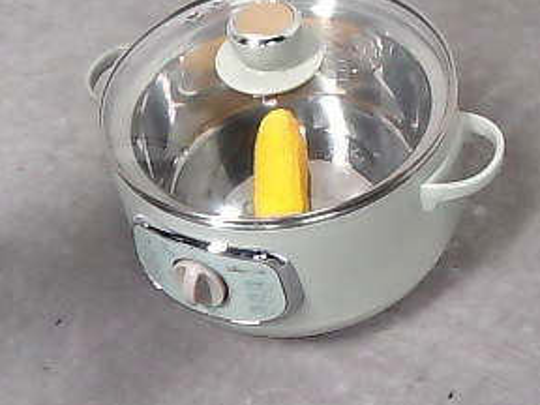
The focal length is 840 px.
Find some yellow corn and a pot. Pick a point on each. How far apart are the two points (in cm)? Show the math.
Yellow corn: pixel (280, 152), depth ≈ 60.5 cm
Pot: pixel (194, 237), depth ≈ 51.4 cm
Difference across the image ≈ 8.5 cm
Depth difference = 60.5 − 51.4 = 9.1 cm
Distance = √(difference across the image² + depth difference²) = √(8.5² + 9.1²) = 12.5 cm
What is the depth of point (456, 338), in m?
0.593
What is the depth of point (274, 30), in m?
0.507
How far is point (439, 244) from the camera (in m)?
0.577
